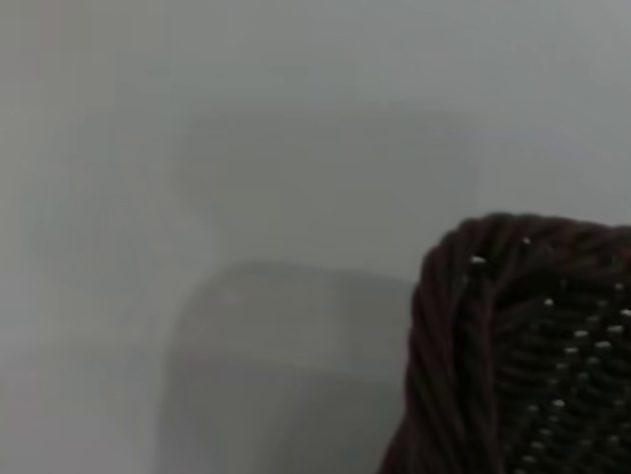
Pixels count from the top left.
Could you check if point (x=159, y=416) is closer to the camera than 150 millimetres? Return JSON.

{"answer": false}

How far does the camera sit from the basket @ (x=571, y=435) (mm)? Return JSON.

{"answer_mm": 294}

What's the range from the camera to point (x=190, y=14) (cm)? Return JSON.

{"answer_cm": 37.8}

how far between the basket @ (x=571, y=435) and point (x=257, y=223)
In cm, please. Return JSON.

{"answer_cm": 11.5}

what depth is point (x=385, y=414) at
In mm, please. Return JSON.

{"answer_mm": 318}

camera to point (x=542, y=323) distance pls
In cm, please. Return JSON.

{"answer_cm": 26.6}

